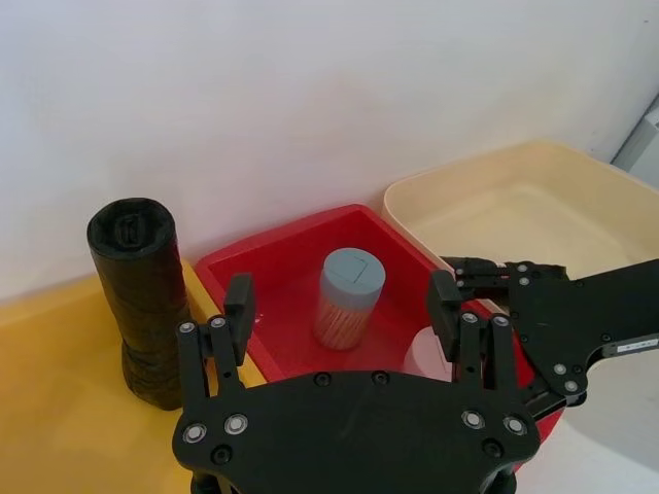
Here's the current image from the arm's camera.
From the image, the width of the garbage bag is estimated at 4.1cm.
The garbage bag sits 21.0cm from the camera.
